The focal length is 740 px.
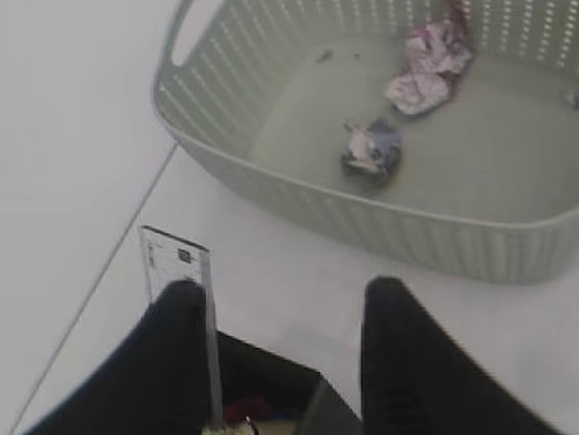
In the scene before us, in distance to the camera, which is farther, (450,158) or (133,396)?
(450,158)

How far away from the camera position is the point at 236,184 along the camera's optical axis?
0.35 m

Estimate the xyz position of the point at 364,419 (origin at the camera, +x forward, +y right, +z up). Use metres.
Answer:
(0.118, 0.011, -0.031)

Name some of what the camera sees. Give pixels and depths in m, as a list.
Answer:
- basket (238, 124): 0.410 m
- ruler (178, 261): 0.249 m

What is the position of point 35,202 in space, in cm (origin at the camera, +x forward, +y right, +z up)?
(44.8, -15.4, 0.9)

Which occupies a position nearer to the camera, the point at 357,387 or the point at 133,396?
the point at 133,396

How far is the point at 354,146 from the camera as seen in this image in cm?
35.9

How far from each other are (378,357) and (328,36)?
1.169 ft

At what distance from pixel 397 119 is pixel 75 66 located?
0.747ft

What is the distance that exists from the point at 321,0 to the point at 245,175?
0.15 meters

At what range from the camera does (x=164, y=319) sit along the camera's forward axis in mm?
103

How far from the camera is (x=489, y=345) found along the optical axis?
34.3 centimetres

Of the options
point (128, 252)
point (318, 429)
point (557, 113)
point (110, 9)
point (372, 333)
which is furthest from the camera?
point (110, 9)

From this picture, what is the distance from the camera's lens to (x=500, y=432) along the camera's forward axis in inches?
3.11

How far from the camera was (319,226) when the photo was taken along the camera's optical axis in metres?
0.35

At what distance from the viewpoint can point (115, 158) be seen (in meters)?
0.45

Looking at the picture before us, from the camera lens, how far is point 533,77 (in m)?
0.39

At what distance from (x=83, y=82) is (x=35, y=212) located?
97 mm
